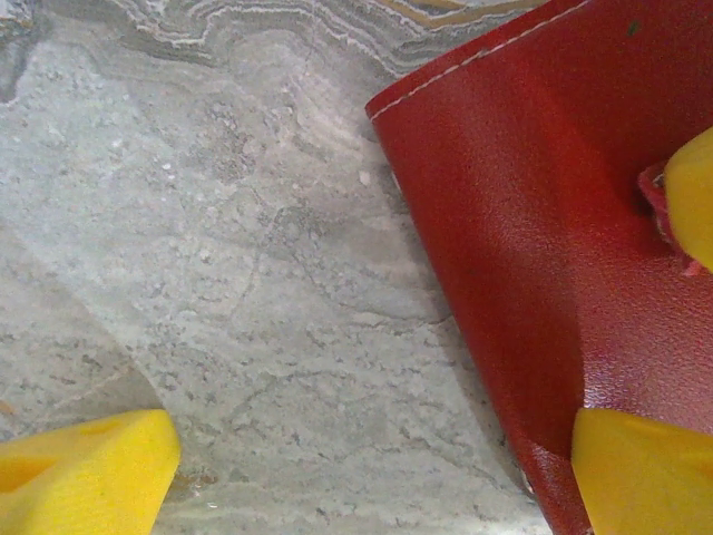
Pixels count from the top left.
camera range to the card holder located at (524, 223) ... 8.2 cm
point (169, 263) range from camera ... 9.1 cm
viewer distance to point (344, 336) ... 9.6 cm
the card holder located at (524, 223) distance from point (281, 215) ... 4.9 cm
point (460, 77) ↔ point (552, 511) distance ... 9.1 cm
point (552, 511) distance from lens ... 9.4 cm
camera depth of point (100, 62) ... 8.7 cm
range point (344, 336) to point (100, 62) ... 7.5 cm
